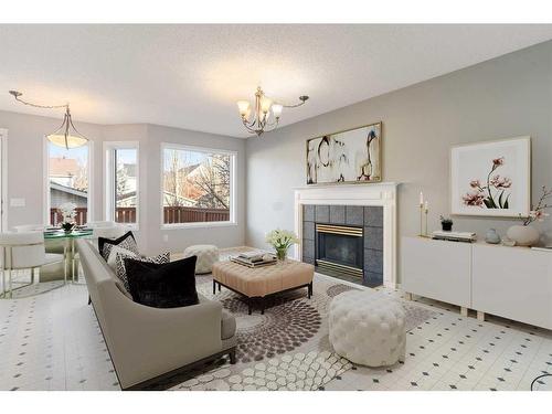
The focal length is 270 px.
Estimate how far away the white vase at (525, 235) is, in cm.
251.2
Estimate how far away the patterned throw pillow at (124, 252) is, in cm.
214.1
